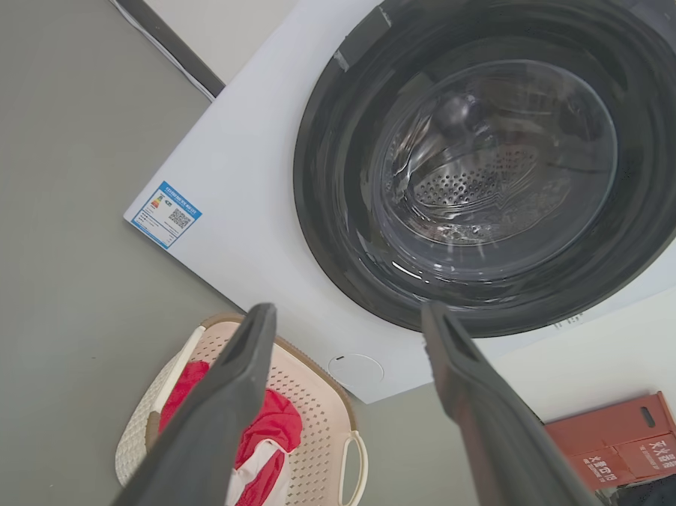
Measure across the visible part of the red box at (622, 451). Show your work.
Actual size ≈ 29.5 cm
Opposite edges: (609, 407), (631, 482)
Apparent size = √((631 - 609)² + (482 - 407)²) = 78 px
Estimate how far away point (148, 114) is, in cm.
75.8
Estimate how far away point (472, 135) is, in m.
0.459
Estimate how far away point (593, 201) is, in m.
0.467
